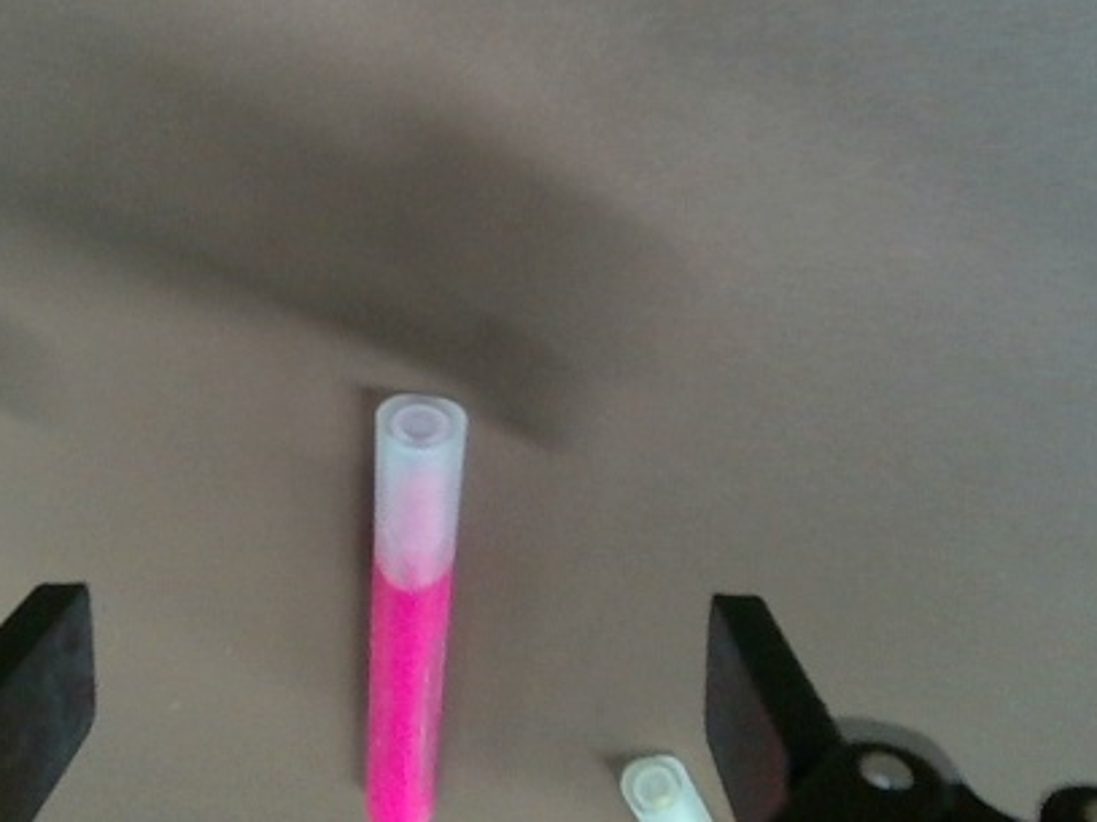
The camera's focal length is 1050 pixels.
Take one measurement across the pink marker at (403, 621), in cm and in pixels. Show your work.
Physical size ≈ 1.4 cm
Endpoints: (373, 621), (446, 623)
Size in pixels = √((446 − 373)² + (623 − 621)²) = 73 px
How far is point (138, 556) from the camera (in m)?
0.21
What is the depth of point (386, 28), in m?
0.15
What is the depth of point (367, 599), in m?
0.21
